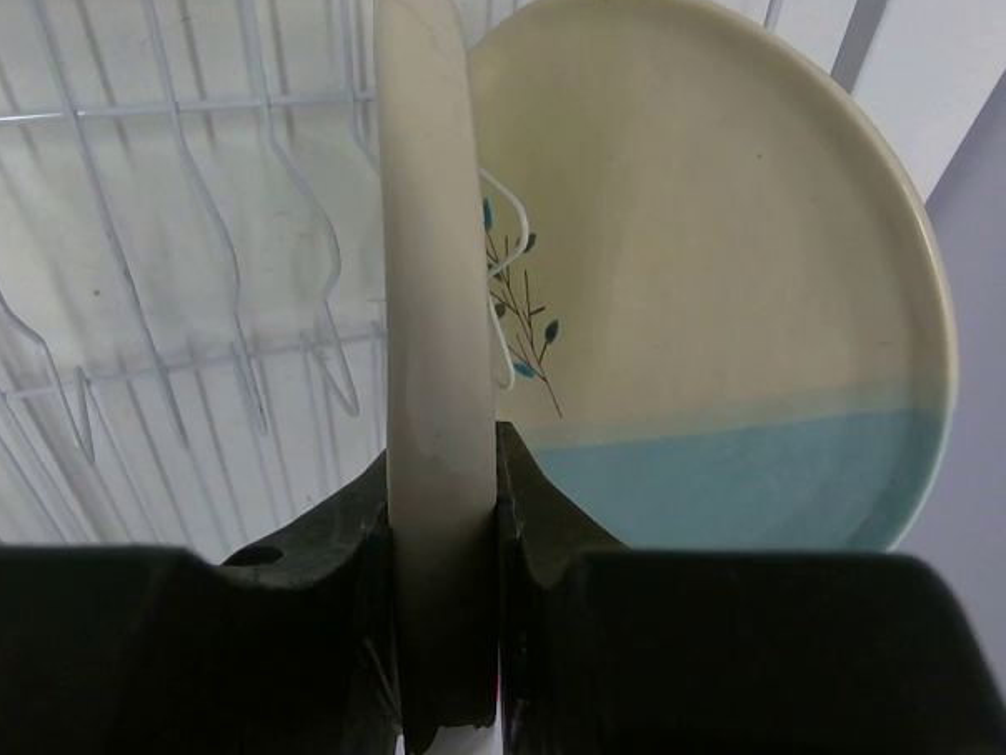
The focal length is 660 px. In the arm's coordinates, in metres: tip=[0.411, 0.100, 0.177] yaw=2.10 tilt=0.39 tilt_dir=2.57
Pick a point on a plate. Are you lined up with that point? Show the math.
Plate: pixel (803, 379)
Where the gripper would land: (343, 158)
Error right in the image ~ 0.094 m
Error up in the image ~ -0.008 m
Image right, in the arm's axes = (cos(yaw), sin(yaw)) = (cos(2.10), sin(2.10)) = (-0.505, 0.863)
Image up, in the arm's axes = (-sin(yaw), cos(yaw)) = (-0.863, -0.505)
Move = error right * image right + error up * image up = 0.094 * (-0.505, 0.863) + (-0.008) * (-0.863, -0.505) = (-0.041, 0.085) m
Target = tip + move = (0.411, 0.100) + (-0.041, 0.085) = (0.370, 0.185) m
Length of the move = sqrt((-0.041)**2 + 0.085**2) = 0.094 m
Lined up (within 0.02 m)? 0.094 >= 0.02, so no
